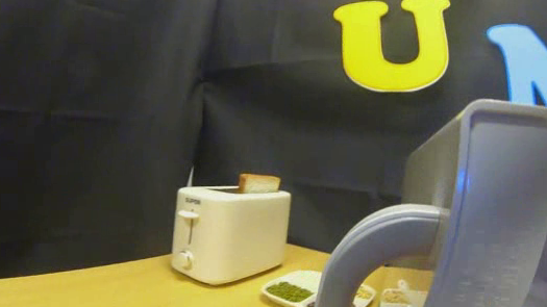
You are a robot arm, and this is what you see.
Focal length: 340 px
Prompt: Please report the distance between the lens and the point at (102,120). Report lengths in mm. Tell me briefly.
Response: The point at (102,120) sits 744 millimeters from the camera.

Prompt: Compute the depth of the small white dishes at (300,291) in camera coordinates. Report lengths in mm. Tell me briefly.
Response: The small white dishes at (300,291) appears at a camera distance of 458 millimeters.

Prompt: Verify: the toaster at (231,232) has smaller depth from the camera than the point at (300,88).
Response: yes

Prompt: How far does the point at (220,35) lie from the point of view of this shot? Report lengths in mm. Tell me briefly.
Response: Measured from the camera, the point at (220,35) is 1055 millimeters away.

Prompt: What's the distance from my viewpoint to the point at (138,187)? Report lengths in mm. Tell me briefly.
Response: The point at (138,187) is at a depth of 826 millimeters.

